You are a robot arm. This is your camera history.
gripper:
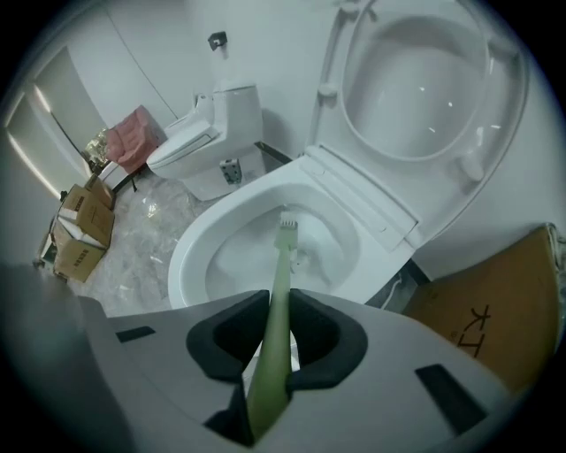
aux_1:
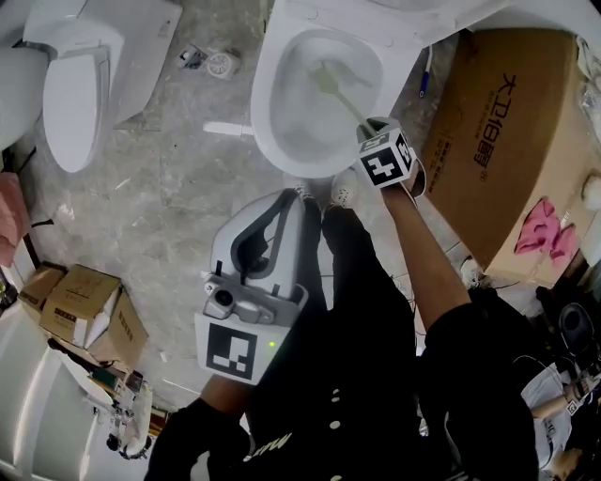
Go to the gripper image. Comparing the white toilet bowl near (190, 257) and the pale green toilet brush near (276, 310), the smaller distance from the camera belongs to the pale green toilet brush.
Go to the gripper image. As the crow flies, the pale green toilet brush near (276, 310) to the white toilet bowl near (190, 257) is 0.248 meters.
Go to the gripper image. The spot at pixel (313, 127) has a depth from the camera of 0.315 meters.
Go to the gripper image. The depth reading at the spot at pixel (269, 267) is 0.454 meters.
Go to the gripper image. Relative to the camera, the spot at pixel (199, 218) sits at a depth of 0.291 meters.
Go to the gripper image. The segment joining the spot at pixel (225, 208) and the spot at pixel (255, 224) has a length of 0.132 meters.
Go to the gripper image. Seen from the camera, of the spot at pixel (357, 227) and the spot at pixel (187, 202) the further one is the spot at pixel (187, 202).
